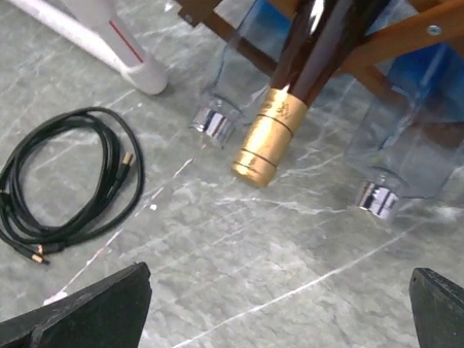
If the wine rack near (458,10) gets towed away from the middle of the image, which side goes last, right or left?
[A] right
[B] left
[B]
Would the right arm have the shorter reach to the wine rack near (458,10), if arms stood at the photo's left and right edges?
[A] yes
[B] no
[A]
